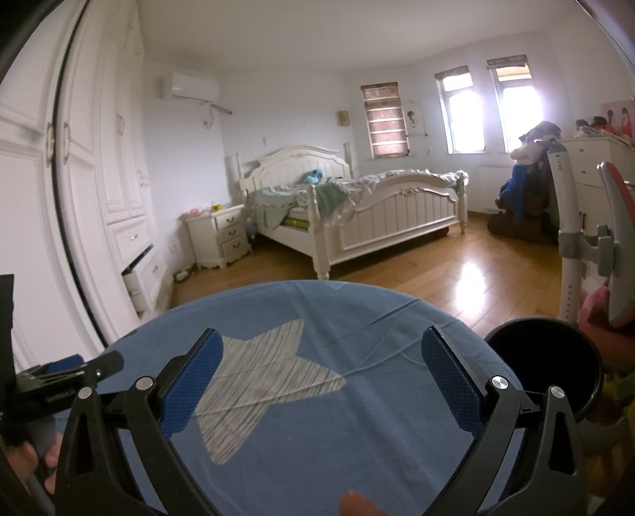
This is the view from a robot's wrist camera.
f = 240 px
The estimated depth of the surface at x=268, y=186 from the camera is 3.3 m.
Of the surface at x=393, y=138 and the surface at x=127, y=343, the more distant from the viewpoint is the surface at x=393, y=138.
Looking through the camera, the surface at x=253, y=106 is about 2.9 m away.
